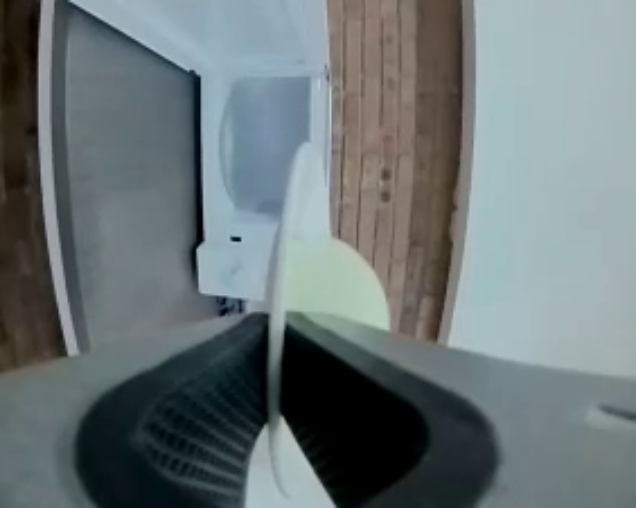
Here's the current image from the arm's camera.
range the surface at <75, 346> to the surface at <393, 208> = 97.5 centimetres.
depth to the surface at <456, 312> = 112.0 centimetres.
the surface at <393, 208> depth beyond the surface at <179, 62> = 68.2 centimetres.
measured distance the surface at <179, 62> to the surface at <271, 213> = 36.6 centimetres.
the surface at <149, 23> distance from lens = 29.7 centimetres.
